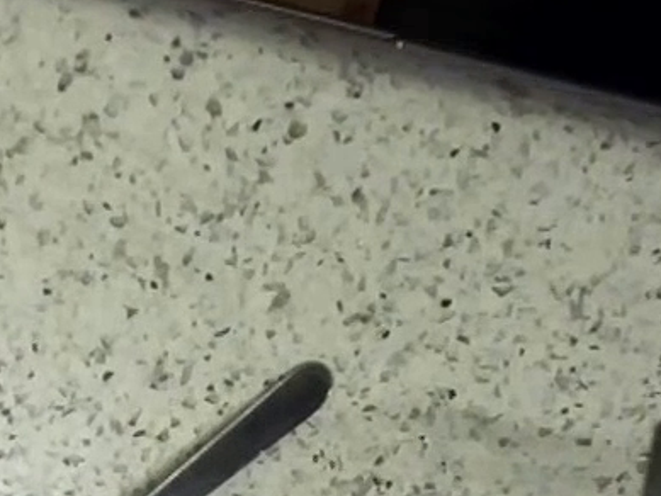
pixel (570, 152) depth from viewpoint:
34.0 centimeters
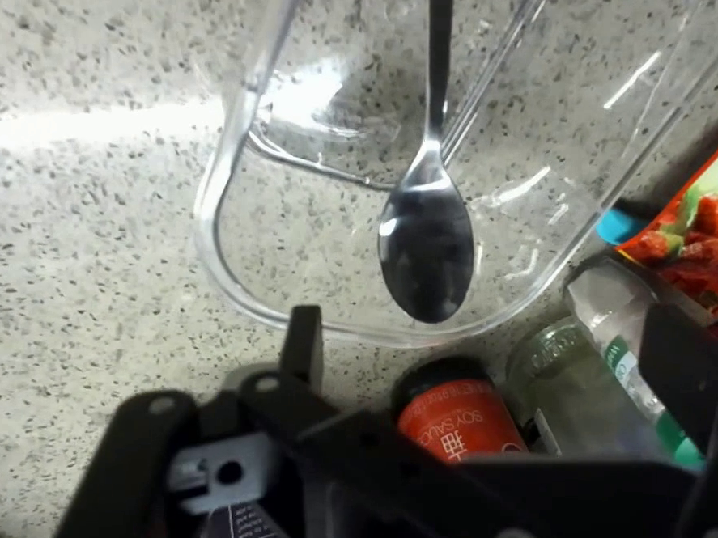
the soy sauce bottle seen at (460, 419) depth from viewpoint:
33.3 centimeters
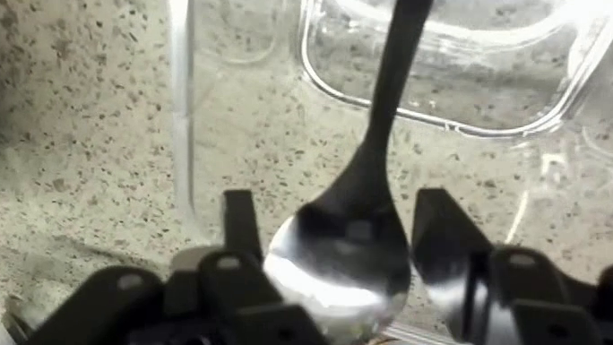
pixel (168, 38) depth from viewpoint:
25.6 centimeters
